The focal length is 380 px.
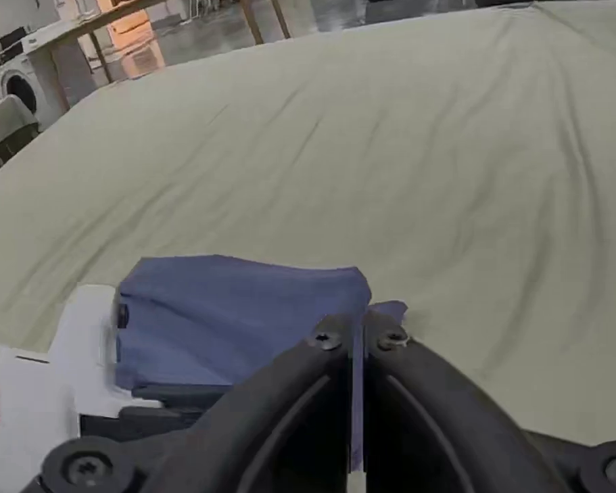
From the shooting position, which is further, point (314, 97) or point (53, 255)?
point (314, 97)

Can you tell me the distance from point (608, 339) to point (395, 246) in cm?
19.2

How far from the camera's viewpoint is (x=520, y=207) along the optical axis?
316 millimetres

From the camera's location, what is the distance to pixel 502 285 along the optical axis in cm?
27.1

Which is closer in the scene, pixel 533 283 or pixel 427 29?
pixel 533 283

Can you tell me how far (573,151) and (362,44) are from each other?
623 mm

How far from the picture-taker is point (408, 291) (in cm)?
29.7

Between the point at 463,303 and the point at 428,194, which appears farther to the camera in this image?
the point at 428,194

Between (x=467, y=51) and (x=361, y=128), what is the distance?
0.33 meters

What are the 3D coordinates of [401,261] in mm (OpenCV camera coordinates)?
(78, 14, 320)

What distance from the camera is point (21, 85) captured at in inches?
85.08

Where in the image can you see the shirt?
(234,308)

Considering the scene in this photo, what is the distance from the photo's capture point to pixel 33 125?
69.58 inches

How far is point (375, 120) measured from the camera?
504 mm

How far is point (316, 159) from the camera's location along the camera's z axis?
0.47 meters

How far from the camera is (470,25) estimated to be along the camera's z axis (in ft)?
2.42

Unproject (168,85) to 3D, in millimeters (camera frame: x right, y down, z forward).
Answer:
(-418, -441, 999)

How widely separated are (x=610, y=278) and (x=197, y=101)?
81.6 cm
